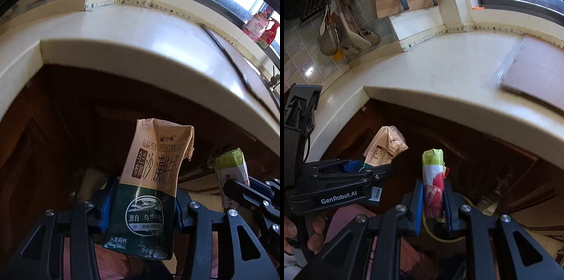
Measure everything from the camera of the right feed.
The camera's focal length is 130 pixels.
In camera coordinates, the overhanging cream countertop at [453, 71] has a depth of 172mm.
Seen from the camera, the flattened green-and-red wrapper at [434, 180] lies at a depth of 108mm.
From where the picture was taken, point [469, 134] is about 172mm away.
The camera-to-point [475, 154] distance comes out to 204mm.
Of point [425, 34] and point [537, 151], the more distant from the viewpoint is point [425, 34].
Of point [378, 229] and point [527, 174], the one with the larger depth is point [527, 174].
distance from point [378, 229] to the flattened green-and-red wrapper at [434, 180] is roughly 61mm
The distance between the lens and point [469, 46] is 238mm.
